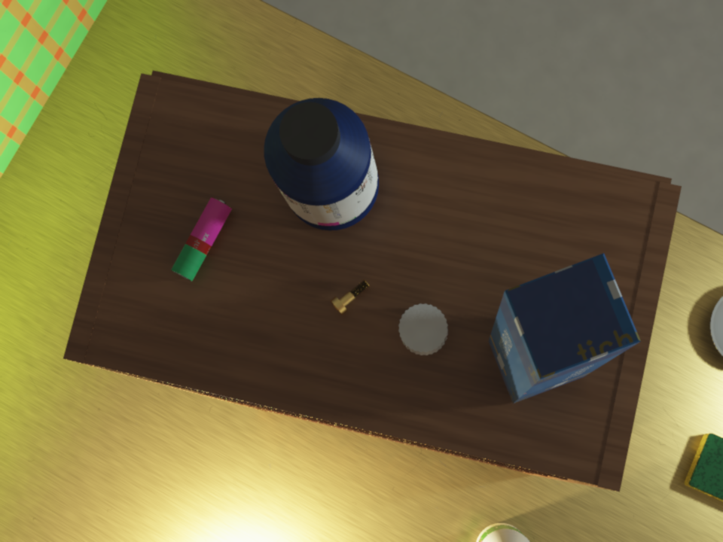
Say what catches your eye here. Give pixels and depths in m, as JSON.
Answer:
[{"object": "battery", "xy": [201, 239], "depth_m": 0.692}, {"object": "box", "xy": [560, 328], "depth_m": 0.473}]

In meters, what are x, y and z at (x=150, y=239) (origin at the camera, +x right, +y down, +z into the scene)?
(-0.128, -0.019, 0.709)

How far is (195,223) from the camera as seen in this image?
708 mm

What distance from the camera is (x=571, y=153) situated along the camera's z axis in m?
2.197

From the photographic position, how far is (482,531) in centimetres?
134.8

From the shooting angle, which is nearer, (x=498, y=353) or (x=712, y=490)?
(x=498, y=353)

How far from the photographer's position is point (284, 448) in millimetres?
1389

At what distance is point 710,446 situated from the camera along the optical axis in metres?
1.320

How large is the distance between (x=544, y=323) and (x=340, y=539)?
0.946m

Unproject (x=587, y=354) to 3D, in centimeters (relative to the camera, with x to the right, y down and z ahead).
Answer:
(9.1, 3.4, 47.0)

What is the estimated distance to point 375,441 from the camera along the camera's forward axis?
1382mm

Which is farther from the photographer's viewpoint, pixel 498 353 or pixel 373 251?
pixel 373 251

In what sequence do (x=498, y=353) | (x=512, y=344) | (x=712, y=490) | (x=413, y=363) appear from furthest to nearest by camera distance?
1. (x=712, y=490)
2. (x=413, y=363)
3. (x=498, y=353)
4. (x=512, y=344)

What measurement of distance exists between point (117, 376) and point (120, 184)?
0.740 metres

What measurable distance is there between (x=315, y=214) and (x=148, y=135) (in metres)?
0.133

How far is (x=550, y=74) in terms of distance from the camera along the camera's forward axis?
7.299ft

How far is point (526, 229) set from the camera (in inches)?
27.27

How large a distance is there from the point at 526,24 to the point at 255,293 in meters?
1.665
